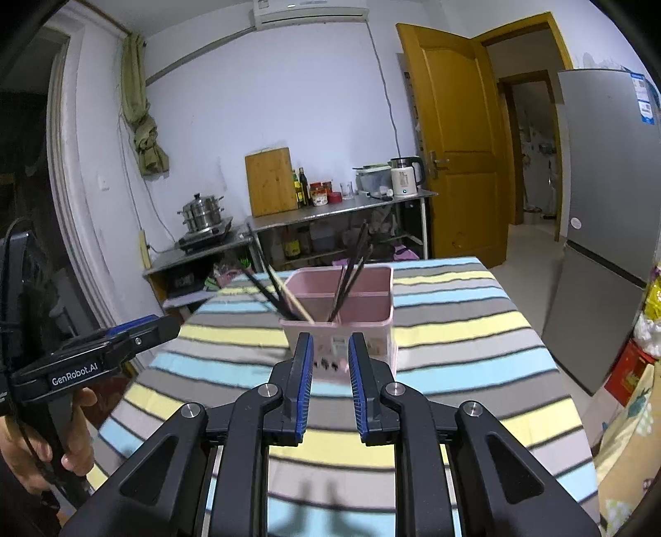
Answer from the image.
(1) Given 2.8 m, is the surface at column 430, row 232 nearer the camera than that? Yes or no?
Solution: yes
(2) Please tell me whether the surface at column 193, row 276 or the surface at column 148, row 268 is farther from the camera.
Solution: surface at column 193, row 276
(3) Which lies at a shorter distance from the camera: the surface at column 414, row 246 or the surface at column 240, row 414?
Solution: surface at column 240, row 414
